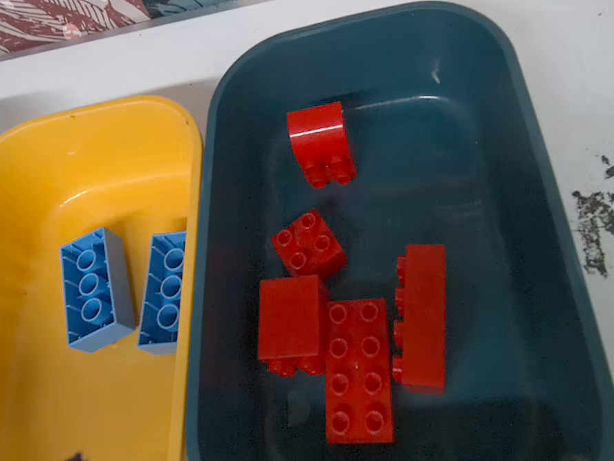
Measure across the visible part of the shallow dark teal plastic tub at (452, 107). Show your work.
Physical span ≈ 16.4 cm
Edge pixels: (193, 298), (583, 278)
Span in the image = √((583 - 193)² + (298 - 278)²) = 391 px
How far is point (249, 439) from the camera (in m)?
0.227
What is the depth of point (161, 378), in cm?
26.8
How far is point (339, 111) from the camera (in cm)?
26.1
